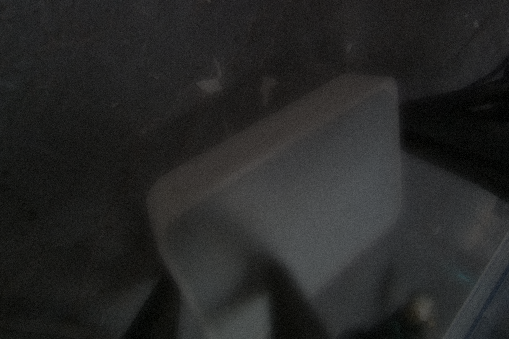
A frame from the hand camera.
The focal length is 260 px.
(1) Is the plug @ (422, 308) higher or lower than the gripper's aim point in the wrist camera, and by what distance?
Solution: Should be 87 mm down.
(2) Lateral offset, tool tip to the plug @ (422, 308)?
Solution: 135 mm right.
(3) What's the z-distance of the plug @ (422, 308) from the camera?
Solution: I'd estimate 172 mm.
